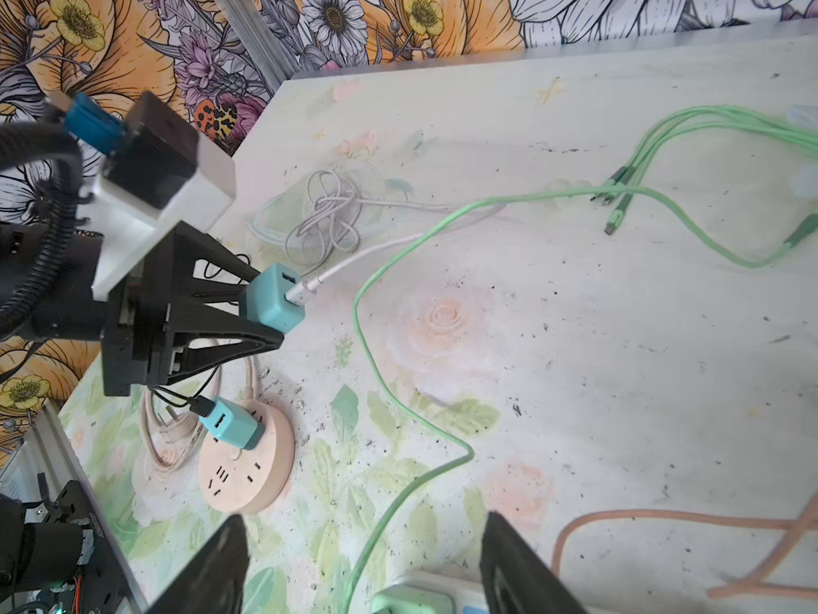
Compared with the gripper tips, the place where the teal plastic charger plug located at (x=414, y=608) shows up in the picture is lower.
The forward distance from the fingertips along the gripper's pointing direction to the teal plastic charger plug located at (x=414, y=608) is 49 millimetres.
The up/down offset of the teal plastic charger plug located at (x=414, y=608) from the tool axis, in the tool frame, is 129 millimetres down.
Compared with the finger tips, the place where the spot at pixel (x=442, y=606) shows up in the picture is lower.
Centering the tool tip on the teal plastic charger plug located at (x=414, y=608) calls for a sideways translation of 29 millimetres to the right.
